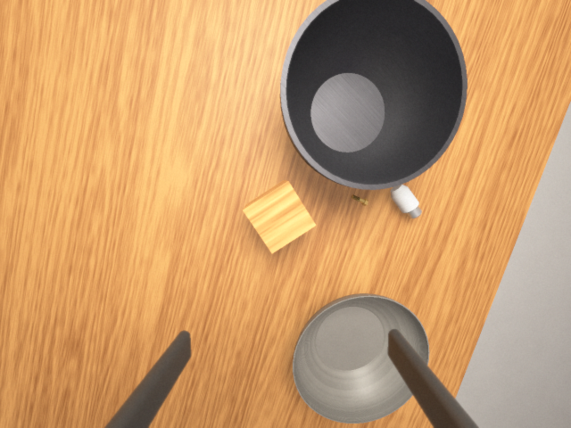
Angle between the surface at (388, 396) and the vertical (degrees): 30
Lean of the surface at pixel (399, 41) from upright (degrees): 23
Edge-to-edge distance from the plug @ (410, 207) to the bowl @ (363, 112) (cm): 3
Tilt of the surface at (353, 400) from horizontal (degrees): 51
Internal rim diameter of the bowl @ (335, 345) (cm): 16
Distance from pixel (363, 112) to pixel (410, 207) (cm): 12
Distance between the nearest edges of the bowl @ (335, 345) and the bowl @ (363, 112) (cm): 12
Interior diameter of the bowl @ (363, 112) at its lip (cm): 16
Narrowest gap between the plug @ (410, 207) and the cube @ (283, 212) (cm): 10
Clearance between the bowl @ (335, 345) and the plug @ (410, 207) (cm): 10
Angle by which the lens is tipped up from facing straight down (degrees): 10
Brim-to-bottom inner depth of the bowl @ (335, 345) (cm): 4
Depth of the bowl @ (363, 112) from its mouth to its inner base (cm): 7
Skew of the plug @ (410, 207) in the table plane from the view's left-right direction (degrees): 50
